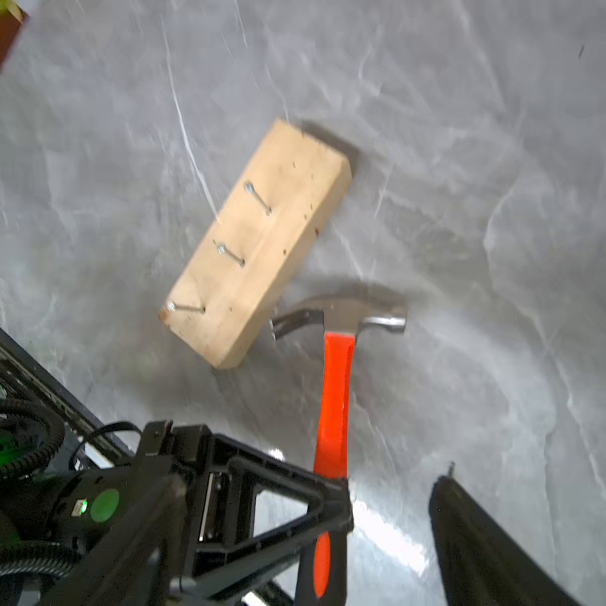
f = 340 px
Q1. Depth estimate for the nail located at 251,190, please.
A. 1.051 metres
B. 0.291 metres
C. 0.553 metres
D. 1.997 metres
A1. B

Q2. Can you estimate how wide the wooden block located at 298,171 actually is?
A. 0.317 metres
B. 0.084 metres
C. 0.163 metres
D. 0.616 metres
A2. B

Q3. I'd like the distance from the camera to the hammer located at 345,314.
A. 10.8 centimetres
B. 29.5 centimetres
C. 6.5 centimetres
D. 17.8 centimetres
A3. B

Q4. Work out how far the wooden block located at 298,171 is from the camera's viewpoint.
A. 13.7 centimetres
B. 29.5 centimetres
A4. B

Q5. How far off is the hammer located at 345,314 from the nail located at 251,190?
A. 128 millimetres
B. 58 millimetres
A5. A

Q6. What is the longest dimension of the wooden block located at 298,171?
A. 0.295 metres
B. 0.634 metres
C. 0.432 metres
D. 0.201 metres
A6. D

